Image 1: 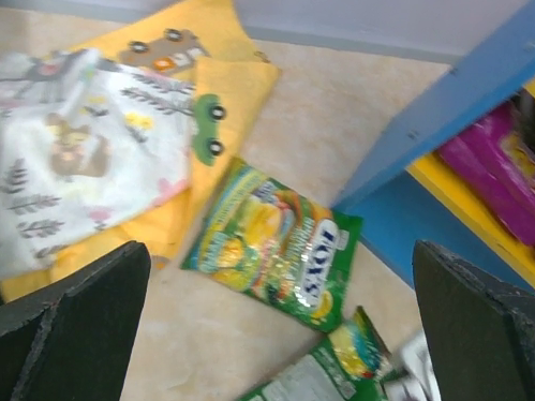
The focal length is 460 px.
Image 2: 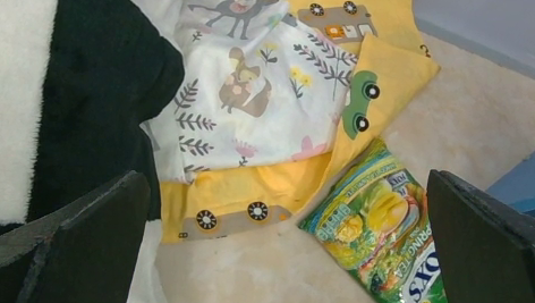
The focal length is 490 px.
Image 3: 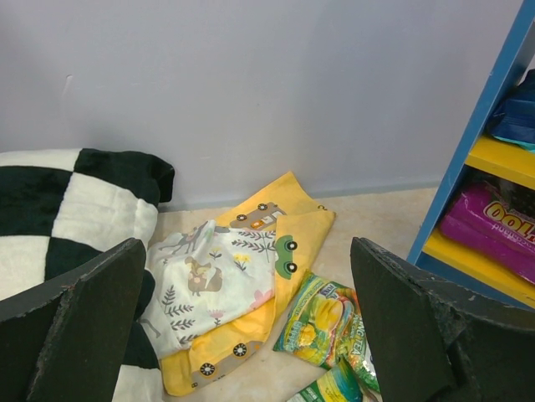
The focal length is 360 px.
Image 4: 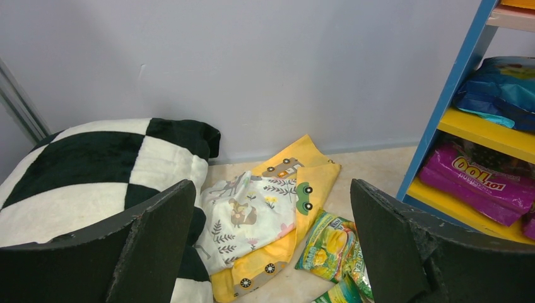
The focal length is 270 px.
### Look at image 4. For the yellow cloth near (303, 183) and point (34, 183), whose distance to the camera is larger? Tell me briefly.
Looks like the yellow cloth near (303, 183).

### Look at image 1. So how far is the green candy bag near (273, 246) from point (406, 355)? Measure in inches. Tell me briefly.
approx 8.7 inches

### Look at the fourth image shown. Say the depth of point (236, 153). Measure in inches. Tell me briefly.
Maybe 28.6 inches.

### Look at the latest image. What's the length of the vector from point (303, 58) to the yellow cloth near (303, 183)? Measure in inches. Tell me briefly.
10.9 inches or so.

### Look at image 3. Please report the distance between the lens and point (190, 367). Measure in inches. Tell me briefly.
About 18.0 inches.

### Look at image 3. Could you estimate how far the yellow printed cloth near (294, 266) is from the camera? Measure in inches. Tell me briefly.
22.6 inches from the camera.

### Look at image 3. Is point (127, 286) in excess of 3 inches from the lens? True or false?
true

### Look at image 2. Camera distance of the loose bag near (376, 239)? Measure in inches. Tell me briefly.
18.6 inches.

